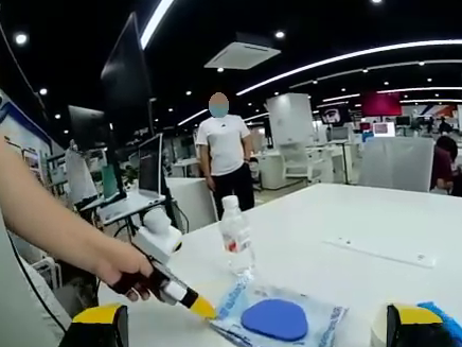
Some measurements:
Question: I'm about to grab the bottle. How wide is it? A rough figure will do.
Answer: The span of the bottle from edge to edge is 56 mm.

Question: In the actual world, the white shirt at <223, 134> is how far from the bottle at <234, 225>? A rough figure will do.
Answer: The actual distance between the white shirt at <223, 134> and the bottle at <234, 225> is close to 1581 mm.

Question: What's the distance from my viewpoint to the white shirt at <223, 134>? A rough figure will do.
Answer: The z-distance from the camera to the white shirt at <223, 134> is 1870 mm.

